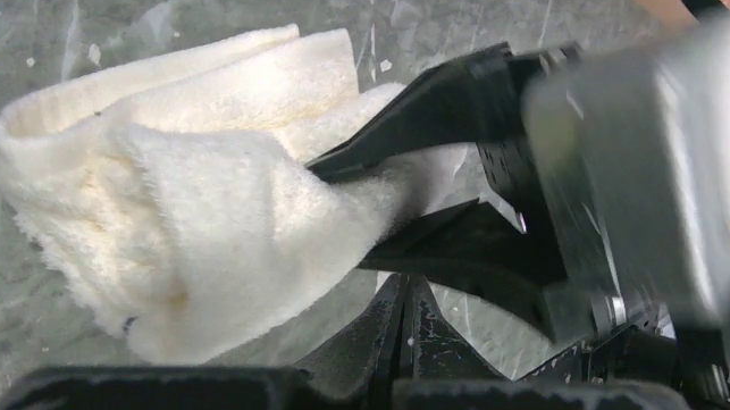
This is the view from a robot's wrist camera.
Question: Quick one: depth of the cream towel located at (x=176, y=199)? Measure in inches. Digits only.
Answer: 5.8

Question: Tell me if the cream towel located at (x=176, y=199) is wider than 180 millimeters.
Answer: No

